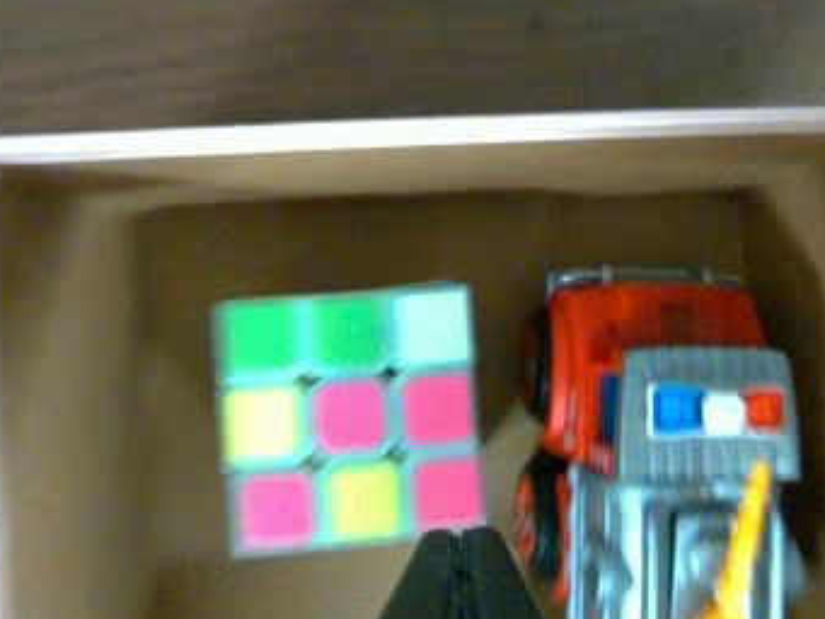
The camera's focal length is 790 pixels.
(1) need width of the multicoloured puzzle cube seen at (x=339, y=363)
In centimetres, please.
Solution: 5.7 centimetres
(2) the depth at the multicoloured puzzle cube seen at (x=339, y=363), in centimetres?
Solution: 17.6 centimetres
